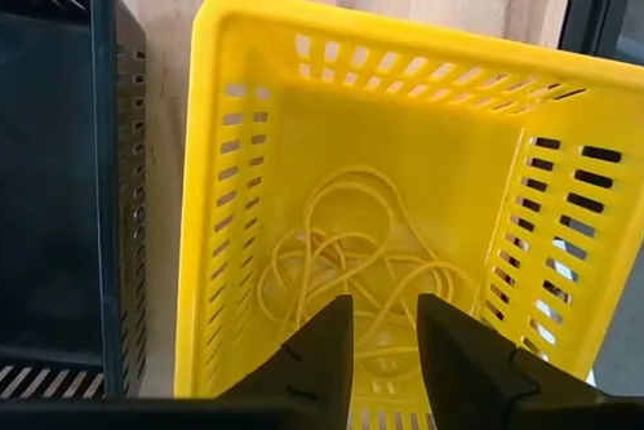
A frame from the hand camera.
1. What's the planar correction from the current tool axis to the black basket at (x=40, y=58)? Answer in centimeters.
Shift 11.0 cm to the left and 6.4 cm up.
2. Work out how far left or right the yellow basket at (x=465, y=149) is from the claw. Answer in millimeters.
Approximately 31 mm to the right.
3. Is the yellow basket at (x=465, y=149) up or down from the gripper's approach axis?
Move up.
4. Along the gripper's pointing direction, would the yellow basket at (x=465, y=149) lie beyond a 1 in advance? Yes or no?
yes
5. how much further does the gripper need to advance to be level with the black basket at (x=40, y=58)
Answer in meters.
Approximately 0.048 m.
